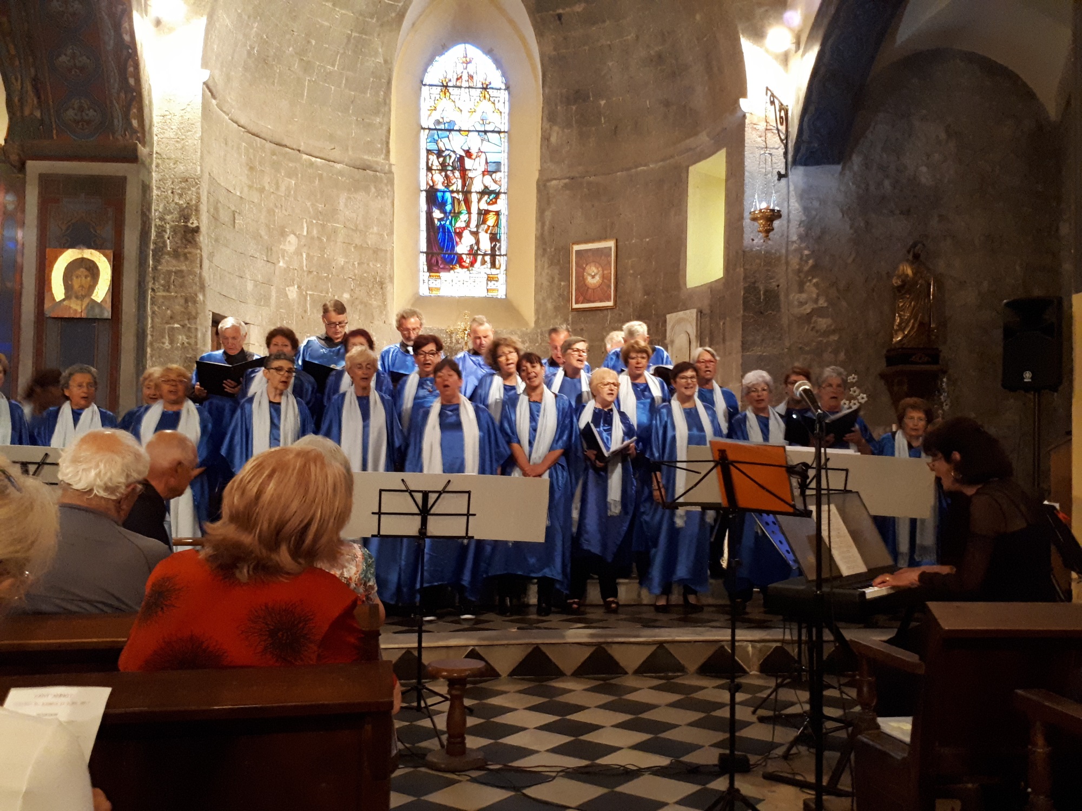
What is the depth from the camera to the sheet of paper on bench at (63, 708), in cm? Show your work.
Edges: (4, 705), (105, 705)
Physical size across the view ~ 14.5 cm
Apparent size = 105 - 4 = 101 px
Focal length ~ 1050 px
Distance = focal length * physical size / apparent size = 1050 * 14.5 / 101 = 150.7 cm
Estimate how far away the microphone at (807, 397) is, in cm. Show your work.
Edges: (799, 381), (815, 416)
Physical size across the view ~ 13.2 cm
Apparent size = sqrt((815 - 799)**2 + (416 - 381)**2) = 38 px
Distance = focal length * physical size / apparent size = 1050 * 13.2 / 38 = 364.7 cm
